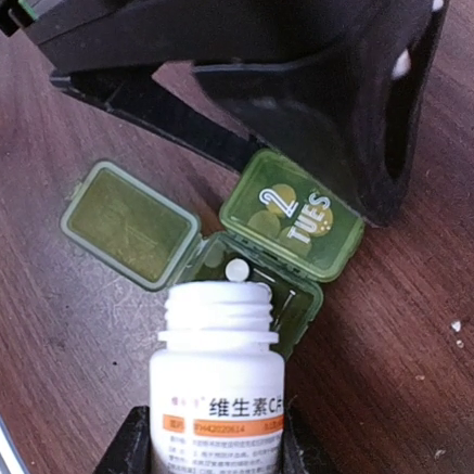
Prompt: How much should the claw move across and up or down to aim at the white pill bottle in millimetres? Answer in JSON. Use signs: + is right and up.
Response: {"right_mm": -1, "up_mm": 28}

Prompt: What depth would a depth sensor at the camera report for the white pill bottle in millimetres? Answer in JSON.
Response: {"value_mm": 75}

